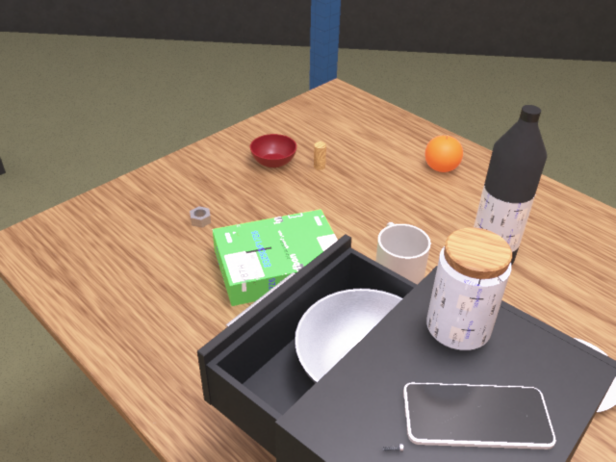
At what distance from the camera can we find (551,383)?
0.70 m

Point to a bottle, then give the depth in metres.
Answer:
(513, 179), 1.052 metres

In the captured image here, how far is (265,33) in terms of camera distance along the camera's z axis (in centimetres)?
392.1

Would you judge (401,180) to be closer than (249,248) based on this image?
No

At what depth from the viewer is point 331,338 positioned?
34.20 inches

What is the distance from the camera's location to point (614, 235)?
4.147ft

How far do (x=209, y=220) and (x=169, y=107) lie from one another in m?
2.25

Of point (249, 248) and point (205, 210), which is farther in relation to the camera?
point (205, 210)

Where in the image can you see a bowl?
(273,149)

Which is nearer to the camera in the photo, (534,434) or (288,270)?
(534,434)

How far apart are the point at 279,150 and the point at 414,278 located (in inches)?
20.10

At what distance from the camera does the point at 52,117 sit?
324.5 cm

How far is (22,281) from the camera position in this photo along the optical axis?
1135mm

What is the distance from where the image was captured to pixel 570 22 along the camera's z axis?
12.270 ft

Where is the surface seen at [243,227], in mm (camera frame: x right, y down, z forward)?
(-119, -6, 1179)

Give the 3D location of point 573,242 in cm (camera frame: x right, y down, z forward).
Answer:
(52.0, 2.2, 124.6)

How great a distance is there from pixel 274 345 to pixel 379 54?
10.902 ft

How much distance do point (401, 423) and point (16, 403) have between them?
1.66 metres

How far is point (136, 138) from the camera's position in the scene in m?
3.11
